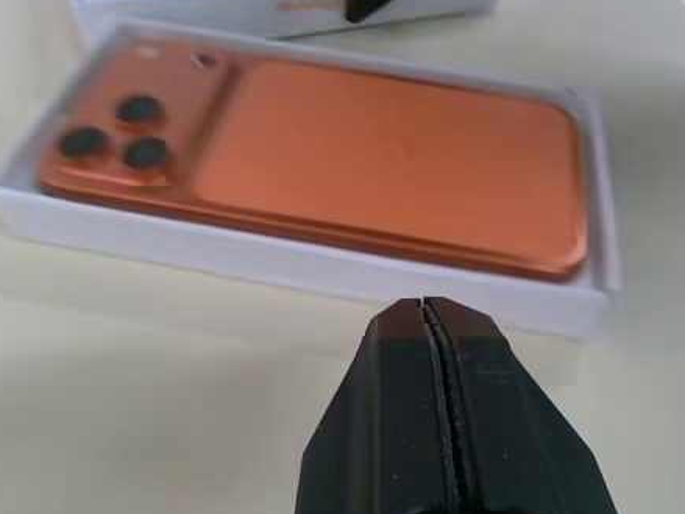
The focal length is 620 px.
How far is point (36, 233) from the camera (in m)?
0.18
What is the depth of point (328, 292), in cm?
17.6
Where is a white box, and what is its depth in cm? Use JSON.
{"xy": [571, 306], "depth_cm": 16.9}
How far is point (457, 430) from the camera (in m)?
0.06
